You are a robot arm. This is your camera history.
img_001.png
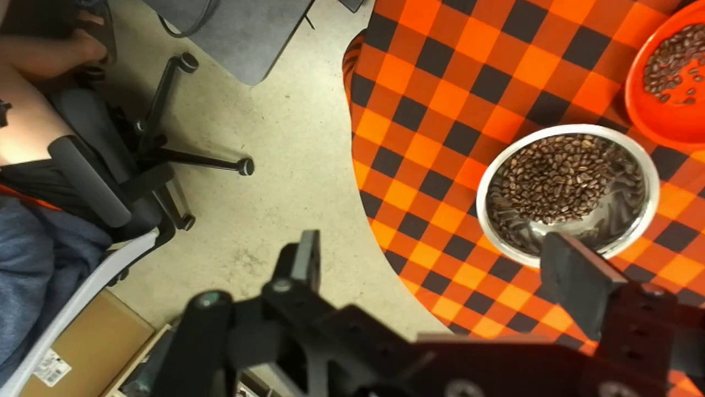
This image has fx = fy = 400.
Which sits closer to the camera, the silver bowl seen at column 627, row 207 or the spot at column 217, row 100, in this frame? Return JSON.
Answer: {"estimate": "silver bowl seen at column 627, row 207"}
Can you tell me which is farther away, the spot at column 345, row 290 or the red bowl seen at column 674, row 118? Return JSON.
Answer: {"estimate": "spot at column 345, row 290"}
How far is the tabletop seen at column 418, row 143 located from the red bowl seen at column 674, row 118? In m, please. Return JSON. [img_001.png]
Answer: {"estimate_m": 0.304}
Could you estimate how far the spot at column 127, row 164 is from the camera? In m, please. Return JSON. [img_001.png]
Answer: {"estimate_m": 1.080}
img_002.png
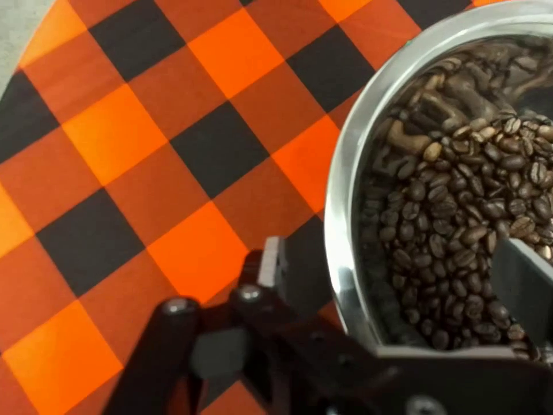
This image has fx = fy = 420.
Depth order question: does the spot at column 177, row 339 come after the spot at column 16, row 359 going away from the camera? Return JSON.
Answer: {"estimate": false}
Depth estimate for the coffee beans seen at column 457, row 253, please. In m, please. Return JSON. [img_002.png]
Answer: {"estimate_m": 0.198}
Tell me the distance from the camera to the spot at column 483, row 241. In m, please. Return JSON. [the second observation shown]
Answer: {"estimate_m": 0.202}
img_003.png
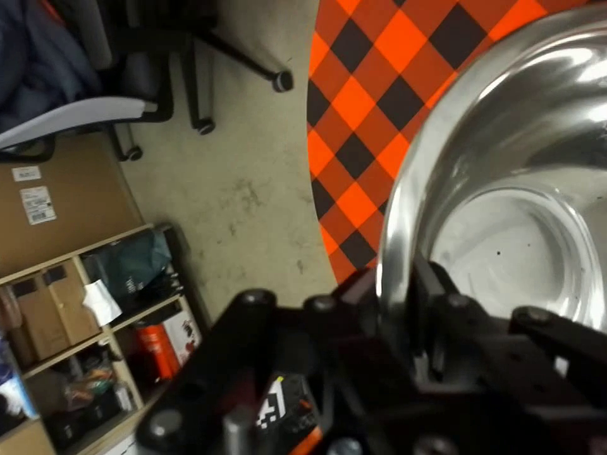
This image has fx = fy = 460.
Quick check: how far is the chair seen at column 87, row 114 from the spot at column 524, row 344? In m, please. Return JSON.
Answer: {"estimate_m": 1.284}
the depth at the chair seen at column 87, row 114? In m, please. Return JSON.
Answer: {"estimate_m": 1.193}
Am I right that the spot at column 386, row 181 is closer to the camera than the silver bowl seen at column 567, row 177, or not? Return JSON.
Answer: {"estimate": false}
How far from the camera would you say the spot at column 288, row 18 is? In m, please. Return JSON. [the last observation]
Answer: {"estimate_m": 1.368}
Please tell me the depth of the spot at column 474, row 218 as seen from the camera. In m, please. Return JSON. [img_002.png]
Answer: {"estimate_m": 0.203}
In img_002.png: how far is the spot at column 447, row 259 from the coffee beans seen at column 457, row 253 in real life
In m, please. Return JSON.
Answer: {"estimate_m": 0.006}
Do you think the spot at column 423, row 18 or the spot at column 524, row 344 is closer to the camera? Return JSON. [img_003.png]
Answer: {"estimate": "spot at column 524, row 344"}
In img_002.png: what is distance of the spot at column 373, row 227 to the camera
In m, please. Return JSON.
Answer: {"estimate_m": 0.210}
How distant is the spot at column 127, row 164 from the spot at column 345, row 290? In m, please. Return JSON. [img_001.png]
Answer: {"estimate_m": 0.967}
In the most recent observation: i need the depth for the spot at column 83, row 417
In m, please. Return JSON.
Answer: {"estimate_m": 2.091}
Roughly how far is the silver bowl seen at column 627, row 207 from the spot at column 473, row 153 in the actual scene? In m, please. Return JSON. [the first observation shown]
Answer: {"estimate_m": 0.196}
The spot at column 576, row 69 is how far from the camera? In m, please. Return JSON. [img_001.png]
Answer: {"estimate_m": 0.493}
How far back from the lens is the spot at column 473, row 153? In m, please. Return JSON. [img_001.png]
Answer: {"estimate_m": 0.571}
